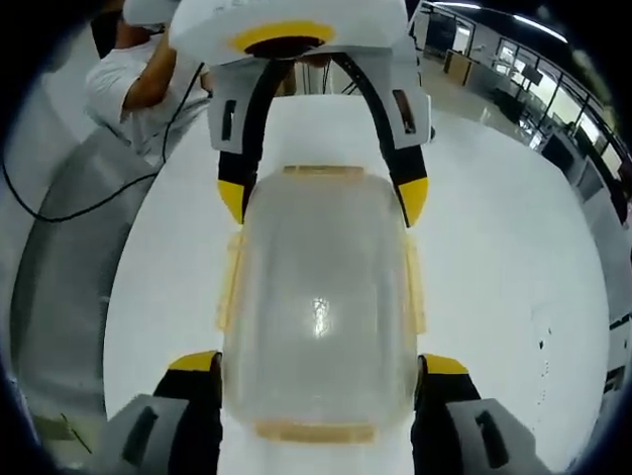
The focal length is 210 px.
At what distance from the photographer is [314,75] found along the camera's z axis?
139.4 centimetres

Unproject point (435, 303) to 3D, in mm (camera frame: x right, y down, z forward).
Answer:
(116, 62, 175)

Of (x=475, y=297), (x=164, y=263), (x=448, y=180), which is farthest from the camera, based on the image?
(x=448, y=180)

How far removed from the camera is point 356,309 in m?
0.111

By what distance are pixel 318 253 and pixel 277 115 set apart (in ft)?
1.095

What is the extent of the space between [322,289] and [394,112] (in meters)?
0.105

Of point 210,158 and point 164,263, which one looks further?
point 210,158

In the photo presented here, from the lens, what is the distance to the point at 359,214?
0.460ft

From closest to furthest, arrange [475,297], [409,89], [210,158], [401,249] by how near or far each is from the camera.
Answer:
[409,89]
[401,249]
[475,297]
[210,158]

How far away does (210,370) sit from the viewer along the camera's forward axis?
0.243 feet

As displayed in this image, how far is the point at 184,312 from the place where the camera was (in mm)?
179

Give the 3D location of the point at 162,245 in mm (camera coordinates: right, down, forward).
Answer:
(-197, 6, 221)

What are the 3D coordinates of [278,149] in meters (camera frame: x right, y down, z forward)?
(-0.055, -0.131, 0.292)

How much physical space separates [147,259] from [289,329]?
0.230 meters

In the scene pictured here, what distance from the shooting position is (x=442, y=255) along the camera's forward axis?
19.9cm

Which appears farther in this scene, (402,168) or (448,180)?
(448,180)

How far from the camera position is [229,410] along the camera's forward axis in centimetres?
8.3

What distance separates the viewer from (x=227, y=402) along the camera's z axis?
85 mm

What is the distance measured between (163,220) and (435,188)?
0.372 meters

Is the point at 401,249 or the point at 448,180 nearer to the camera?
the point at 401,249

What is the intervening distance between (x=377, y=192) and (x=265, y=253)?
0.090 meters

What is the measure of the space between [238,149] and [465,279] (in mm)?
240

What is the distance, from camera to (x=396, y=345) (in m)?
0.100
